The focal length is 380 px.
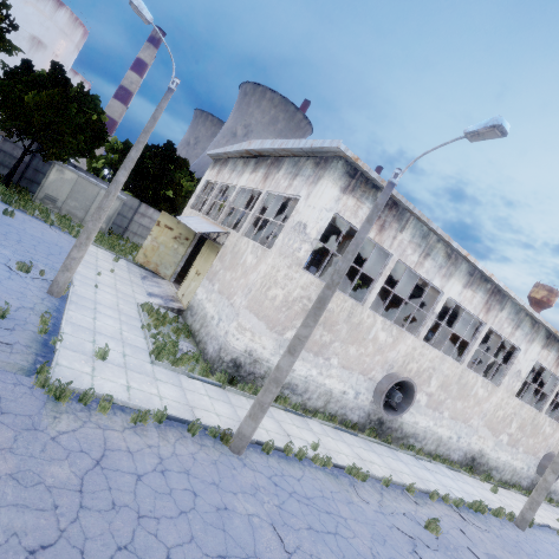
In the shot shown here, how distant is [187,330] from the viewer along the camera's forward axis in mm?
17734

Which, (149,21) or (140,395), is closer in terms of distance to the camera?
(140,395)

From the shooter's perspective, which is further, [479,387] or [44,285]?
[479,387]

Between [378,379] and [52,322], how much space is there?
46.8ft

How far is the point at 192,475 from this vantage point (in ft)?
28.2

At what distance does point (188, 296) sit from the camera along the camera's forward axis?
68.4ft

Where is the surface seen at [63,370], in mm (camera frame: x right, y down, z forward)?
(-5494, 2283, 9482)

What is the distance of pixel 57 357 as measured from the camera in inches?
378

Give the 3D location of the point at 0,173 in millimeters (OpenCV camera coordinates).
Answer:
(-21676, -8313, 28269)

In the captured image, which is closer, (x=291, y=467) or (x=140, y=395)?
(x=140, y=395)

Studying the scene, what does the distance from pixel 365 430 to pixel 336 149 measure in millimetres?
13432

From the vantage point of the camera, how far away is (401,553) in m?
10.7

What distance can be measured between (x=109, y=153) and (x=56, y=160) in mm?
14022

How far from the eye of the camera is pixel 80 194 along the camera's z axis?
91.0 ft

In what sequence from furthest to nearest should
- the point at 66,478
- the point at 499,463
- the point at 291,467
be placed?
the point at 499,463, the point at 291,467, the point at 66,478

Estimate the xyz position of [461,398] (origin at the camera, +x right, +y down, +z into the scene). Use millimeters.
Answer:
(10183, 6638, 21918)

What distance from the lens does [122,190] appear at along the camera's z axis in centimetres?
3452

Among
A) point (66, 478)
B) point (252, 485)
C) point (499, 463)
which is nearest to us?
point (66, 478)

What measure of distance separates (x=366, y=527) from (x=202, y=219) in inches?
723

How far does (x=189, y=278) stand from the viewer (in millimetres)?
22001

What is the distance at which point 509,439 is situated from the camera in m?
25.3

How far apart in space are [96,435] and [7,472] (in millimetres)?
2035

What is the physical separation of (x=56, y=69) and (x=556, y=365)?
42549mm
